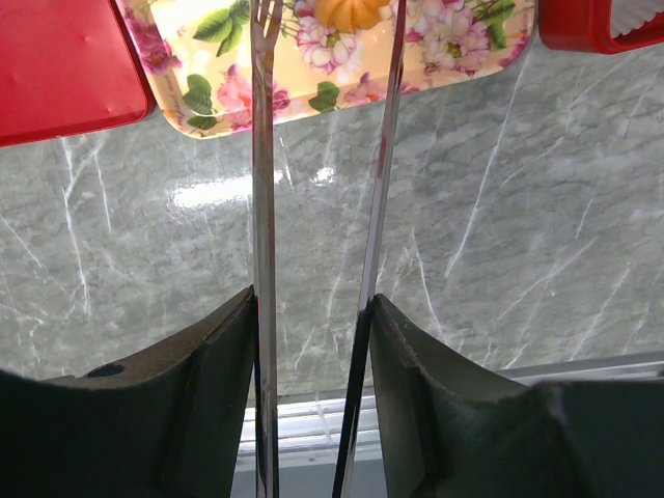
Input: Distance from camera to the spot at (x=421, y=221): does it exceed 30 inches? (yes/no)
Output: No
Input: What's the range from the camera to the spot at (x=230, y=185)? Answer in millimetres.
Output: The camera is 279 millimetres from the spot at (x=230, y=185).
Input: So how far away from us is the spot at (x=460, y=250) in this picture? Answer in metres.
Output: The camera is 0.295 metres from the spot at (x=460, y=250).
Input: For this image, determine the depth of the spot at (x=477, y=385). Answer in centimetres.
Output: Approximately 6.9 centimetres.
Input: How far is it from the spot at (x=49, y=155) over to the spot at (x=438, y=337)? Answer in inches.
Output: 12.5 inches
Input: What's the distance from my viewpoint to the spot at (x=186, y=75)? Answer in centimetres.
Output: I'd say 24.3 centimetres.
